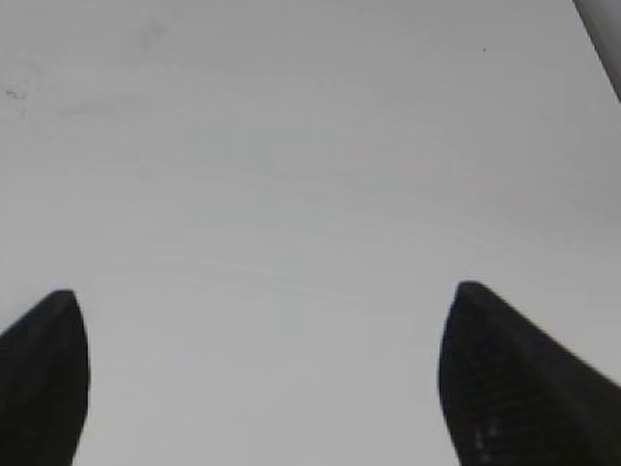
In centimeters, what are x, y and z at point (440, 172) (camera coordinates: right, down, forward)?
(7.9, -3.7, 42.0)

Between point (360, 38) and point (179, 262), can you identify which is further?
point (360, 38)

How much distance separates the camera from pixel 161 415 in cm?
31.7

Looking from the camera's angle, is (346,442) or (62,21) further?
(62,21)

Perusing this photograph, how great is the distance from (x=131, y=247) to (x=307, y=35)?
0.209 meters

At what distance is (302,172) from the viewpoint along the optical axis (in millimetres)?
408

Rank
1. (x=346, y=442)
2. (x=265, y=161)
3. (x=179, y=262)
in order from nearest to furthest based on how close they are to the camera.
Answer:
1. (x=346, y=442)
2. (x=179, y=262)
3. (x=265, y=161)

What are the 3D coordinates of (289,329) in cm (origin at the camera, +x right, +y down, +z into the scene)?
(-1.1, 4.9, 34.9)

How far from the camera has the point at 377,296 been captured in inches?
14.43

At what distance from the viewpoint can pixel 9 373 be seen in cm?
8.8

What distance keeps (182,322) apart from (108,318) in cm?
3.7

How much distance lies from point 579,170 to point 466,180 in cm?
7.4

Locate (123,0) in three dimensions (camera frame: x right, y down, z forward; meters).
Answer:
(-0.133, -0.166, 0.478)

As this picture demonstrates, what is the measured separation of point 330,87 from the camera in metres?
0.452

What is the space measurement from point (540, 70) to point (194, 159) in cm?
25.3

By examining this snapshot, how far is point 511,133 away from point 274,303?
0.657 feet

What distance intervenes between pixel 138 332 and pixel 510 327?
0.864 feet

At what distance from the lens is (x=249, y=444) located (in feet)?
1.033

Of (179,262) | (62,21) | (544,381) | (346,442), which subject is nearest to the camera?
(544,381)

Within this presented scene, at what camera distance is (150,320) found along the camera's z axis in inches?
13.47

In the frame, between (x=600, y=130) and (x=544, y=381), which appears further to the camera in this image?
(x=600, y=130)

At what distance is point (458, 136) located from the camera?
0.439 metres

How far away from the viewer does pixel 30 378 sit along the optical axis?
0.092 metres
